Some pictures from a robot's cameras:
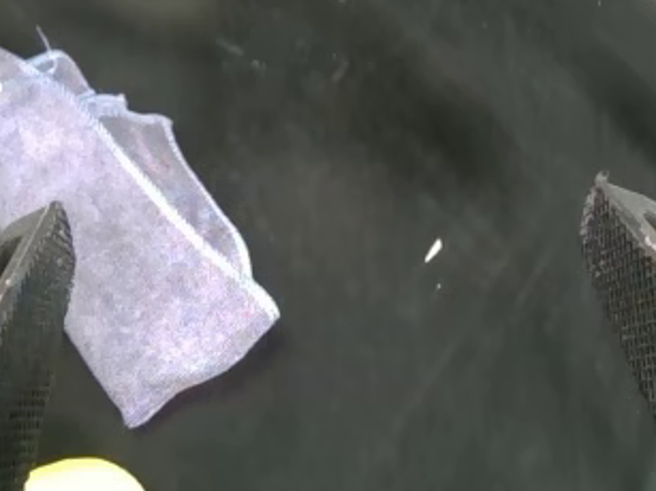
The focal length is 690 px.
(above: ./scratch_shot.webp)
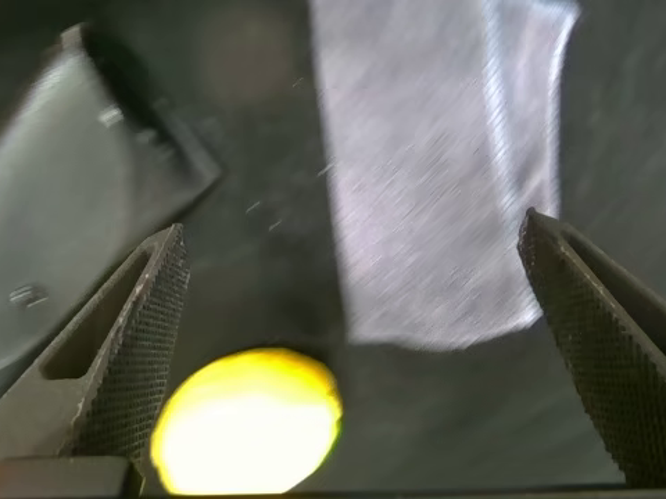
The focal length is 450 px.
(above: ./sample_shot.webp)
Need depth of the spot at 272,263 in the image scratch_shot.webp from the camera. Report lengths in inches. 14.9
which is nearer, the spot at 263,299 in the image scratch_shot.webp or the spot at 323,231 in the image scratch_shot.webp spot at 263,299 in the image scratch_shot.webp
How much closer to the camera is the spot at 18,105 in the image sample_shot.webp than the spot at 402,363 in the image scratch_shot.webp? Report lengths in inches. 9.9
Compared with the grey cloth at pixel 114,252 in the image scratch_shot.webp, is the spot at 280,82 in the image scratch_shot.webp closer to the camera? No
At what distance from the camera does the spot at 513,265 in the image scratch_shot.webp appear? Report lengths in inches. 18.4
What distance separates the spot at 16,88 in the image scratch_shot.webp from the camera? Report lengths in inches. 12.7
